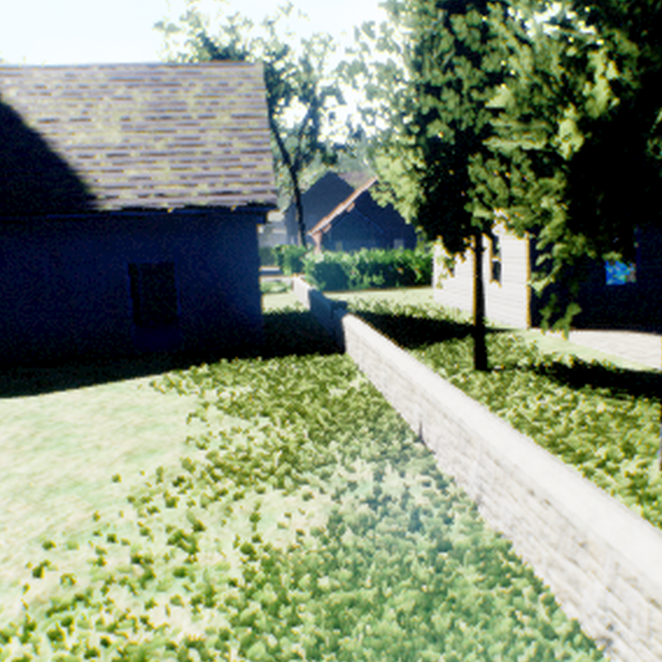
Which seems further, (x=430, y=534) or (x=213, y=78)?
(x=213, y=78)

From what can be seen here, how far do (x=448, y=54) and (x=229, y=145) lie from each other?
8.74m

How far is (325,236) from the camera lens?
64479 millimetres

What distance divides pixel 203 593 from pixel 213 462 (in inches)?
137

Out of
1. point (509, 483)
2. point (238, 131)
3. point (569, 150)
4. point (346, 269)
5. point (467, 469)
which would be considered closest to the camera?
point (509, 483)

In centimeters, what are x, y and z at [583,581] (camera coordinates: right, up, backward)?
(157, -156, -447)

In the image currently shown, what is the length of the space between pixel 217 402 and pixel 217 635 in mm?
7392

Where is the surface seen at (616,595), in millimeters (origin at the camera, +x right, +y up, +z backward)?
(1603, -1488, -4039)

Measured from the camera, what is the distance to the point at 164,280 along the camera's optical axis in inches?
1015

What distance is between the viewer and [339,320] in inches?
694

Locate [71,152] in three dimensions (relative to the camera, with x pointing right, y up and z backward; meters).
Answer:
(-6.51, 4.43, -19.36)

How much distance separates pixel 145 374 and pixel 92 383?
1157 millimetres

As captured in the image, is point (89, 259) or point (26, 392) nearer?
point (26, 392)

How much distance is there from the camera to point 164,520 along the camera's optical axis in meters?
6.93

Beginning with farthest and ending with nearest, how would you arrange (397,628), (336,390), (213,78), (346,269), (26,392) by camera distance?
(346,269) → (213,78) → (26,392) → (336,390) → (397,628)

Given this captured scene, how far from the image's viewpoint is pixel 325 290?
3770 cm

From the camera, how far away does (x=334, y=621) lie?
477 cm

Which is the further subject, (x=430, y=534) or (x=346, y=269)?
(x=346, y=269)

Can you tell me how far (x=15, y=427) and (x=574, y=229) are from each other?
8.45m

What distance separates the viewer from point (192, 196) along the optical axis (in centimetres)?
1822

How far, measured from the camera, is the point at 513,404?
10926 mm

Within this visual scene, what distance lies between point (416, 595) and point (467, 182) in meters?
9.23

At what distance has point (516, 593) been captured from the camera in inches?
198
